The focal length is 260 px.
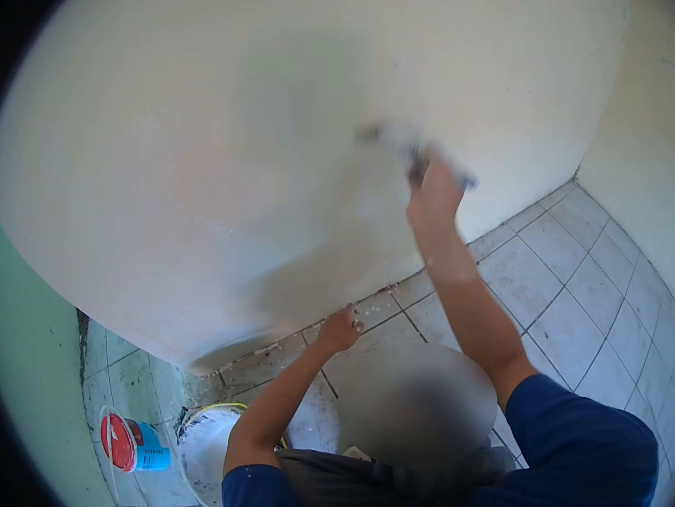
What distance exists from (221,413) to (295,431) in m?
0.233

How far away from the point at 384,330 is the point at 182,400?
71.5cm

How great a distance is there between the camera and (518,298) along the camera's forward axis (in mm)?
731

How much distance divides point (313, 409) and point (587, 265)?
1.256m

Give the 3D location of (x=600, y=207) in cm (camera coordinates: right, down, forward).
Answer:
(161.3, -29.1, 95.4)

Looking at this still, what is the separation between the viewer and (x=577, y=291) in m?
0.698

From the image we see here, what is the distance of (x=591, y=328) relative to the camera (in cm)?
59.0

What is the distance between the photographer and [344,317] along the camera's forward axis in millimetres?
521

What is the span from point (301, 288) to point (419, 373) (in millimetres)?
340

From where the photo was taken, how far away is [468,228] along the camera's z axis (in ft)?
2.753

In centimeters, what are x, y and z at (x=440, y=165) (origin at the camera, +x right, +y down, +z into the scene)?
(11.9, -10.5, 27.6)

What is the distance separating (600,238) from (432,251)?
1362mm

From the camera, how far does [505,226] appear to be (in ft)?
3.072

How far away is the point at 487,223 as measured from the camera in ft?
2.858

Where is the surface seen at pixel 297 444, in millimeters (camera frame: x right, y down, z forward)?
(-127, 511, 555)

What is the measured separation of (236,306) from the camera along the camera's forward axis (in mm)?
555

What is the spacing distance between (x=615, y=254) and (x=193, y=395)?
195.1 cm

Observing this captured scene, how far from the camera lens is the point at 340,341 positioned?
0.452m
